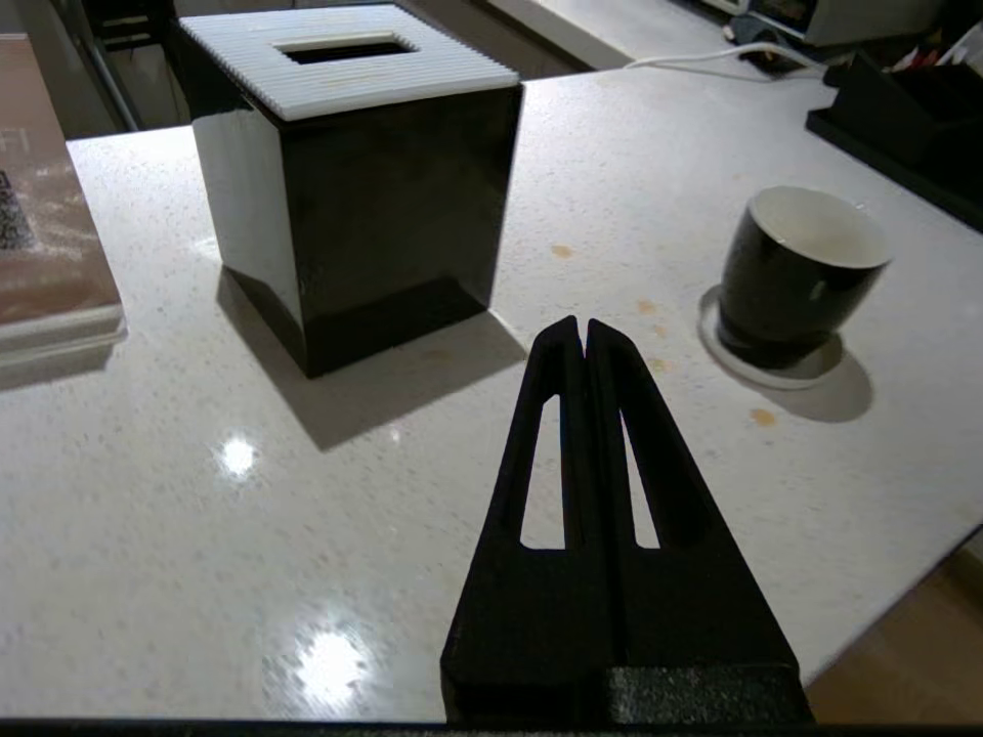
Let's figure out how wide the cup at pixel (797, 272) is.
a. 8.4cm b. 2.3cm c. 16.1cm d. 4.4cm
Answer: a.
